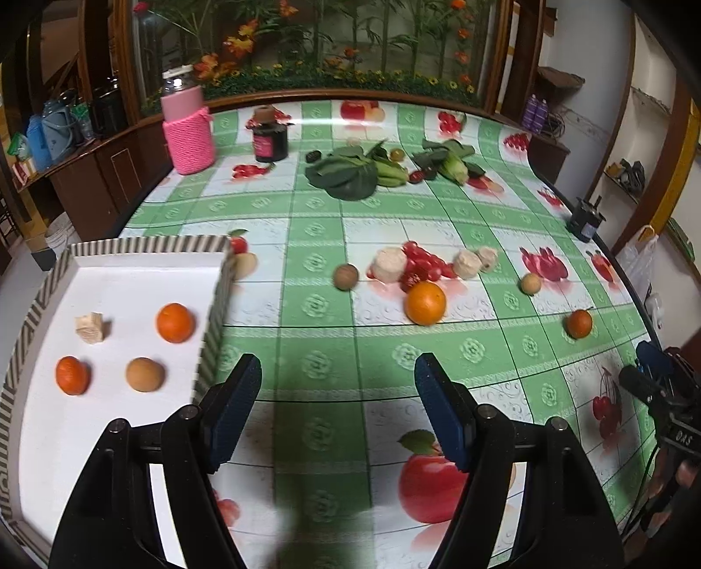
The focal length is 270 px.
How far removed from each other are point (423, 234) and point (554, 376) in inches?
8.04

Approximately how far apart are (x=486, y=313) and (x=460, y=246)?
0.089m

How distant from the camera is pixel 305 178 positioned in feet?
1.170

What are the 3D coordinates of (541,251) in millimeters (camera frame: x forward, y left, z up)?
(291, -281, 50)

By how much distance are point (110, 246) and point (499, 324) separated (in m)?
0.393

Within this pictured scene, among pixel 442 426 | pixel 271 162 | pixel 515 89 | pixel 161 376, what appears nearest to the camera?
pixel 442 426

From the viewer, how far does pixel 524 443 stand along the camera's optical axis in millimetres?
59

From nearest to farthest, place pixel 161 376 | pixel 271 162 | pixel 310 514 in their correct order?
pixel 310 514 < pixel 161 376 < pixel 271 162

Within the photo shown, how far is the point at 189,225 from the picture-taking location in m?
0.285

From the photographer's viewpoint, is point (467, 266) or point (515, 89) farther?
point (515, 89)

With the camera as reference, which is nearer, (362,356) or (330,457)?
(330,457)

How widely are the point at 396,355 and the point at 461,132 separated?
21.07 inches

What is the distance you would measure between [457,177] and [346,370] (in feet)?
1.124

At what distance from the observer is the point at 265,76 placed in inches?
35.84

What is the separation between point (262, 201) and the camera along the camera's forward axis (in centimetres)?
31.4

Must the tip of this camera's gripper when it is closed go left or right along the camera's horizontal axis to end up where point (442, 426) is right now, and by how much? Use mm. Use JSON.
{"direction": "right", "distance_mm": 36}

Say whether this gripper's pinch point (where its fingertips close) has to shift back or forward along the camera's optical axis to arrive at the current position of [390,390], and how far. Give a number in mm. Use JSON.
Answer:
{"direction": "forward", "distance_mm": 45}

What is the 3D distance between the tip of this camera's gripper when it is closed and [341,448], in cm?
6.9

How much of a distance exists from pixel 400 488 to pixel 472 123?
2.110ft

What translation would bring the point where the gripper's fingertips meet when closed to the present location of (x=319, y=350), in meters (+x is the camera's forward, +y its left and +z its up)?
(0.064, 0.013, -0.012)

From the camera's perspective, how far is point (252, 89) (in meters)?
0.917

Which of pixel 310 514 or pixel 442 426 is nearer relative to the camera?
pixel 442 426

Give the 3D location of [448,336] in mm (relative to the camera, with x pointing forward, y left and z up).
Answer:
(205, -91, -41)

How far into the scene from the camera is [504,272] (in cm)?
25.7

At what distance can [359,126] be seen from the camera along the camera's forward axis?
474 millimetres

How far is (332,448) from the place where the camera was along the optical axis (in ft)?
0.485

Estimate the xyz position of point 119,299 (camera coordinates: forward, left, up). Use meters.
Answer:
(0.199, 0.212, -0.012)
